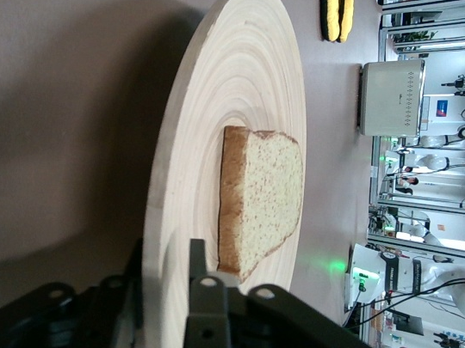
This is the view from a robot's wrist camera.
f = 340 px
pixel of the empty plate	not in the image
